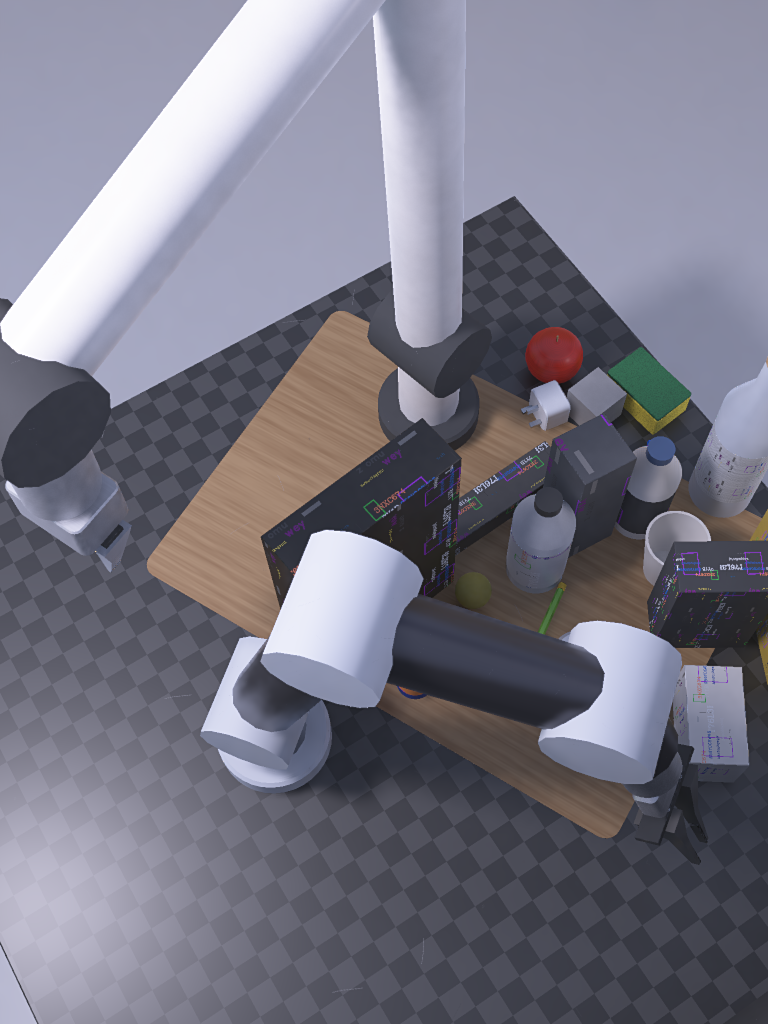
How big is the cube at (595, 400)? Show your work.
Physical size ≈ 6.8 cm
Opposite edges: (575, 421), (614, 382)
Size in the image = √((614 − 575)² + (421 − 382)²) = 55 px
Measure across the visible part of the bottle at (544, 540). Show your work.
Physical size ≈ 6.6 cm
Opposite edges: (510, 534), (570, 545)
Size in the image = √((570 − 510)² + (545 − 534)²) = 61 px
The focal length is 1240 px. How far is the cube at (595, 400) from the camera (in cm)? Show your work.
Distance from the camera = focal length × physical size ÷ size in the image = 1240 × 6.8 ÷ 55 = 153.3 cm
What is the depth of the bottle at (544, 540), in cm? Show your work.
Distance from the camera = focal length × physical size ÷ size in the image = 1240 × 6.6 ÷ 61 = 134.2 cm
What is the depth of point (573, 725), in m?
0.991
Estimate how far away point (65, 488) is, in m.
0.979
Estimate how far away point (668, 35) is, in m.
2.692
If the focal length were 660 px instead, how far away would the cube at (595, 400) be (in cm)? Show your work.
Distance from the camera = focal length × physical size ÷ size in the image = 660 × 6.8 ÷ 55 = 81.6 cm
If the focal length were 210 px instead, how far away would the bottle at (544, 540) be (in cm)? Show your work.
Distance from the camera = focal length × physical size ÷ size in the image = 210 × 6.6 ÷ 61 = 22.7 cm
